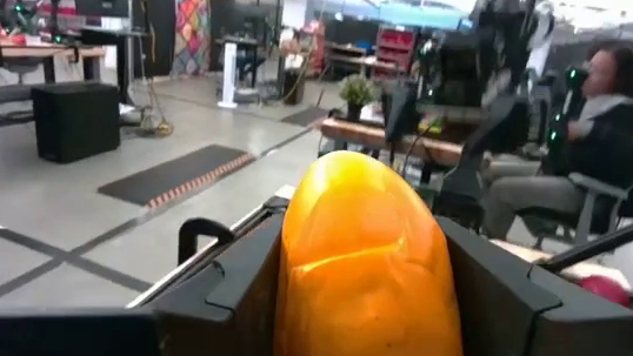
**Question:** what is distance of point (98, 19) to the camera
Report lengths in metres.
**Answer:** About 3.83 metres.

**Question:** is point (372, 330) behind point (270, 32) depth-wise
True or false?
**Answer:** False.

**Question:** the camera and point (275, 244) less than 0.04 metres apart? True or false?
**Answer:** False.

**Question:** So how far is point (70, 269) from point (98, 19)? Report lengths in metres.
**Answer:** About 2.98 metres.

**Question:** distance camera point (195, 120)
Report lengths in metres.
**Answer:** About 4.73 metres.

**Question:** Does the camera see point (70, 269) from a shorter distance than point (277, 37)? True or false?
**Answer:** True.

